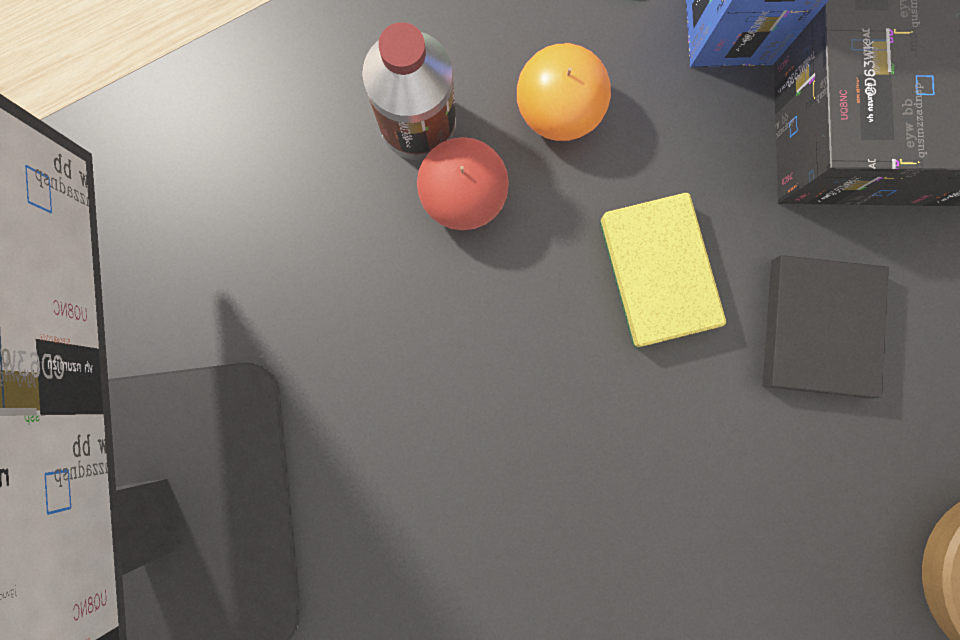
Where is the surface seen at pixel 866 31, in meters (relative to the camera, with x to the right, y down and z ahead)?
(0.274, -0.204, 0.559)

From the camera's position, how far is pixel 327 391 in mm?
628

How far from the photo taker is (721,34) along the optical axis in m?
0.601

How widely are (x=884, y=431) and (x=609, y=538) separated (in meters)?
0.234

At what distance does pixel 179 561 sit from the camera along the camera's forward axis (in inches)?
23.74

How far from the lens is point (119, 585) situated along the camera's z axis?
49.2cm

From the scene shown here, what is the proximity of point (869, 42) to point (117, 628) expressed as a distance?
632 millimetres

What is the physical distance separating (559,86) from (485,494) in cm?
31.7

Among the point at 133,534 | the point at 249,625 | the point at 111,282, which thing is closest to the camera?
the point at 133,534

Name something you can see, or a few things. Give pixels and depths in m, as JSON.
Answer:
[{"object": "sponge", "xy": [662, 270], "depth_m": 0.614}]

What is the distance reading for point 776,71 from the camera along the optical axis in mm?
652

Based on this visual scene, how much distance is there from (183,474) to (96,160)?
267mm

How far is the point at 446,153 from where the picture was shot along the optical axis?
587mm

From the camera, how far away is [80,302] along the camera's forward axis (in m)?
0.485

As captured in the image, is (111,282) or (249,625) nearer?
(249,625)

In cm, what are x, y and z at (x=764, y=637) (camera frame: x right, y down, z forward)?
(21.9, 24.4, 60.8)

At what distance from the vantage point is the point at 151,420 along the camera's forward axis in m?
0.615

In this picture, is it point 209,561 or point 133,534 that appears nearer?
point 133,534
